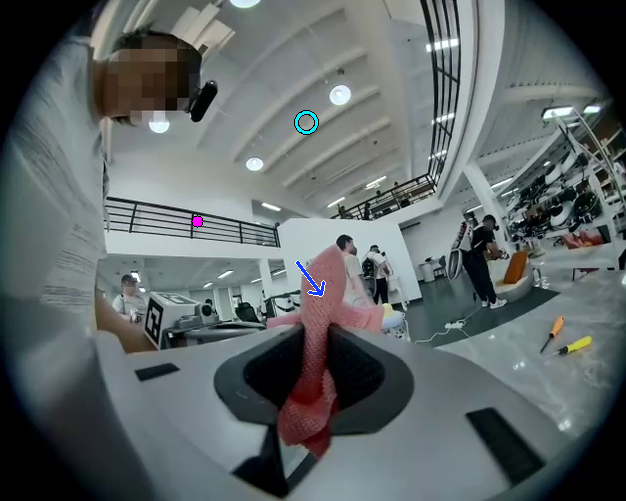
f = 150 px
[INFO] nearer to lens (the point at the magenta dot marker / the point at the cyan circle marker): point at the magenta dot marker
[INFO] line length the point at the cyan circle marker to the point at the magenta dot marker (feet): 14.2
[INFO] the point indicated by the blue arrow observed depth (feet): 0.3
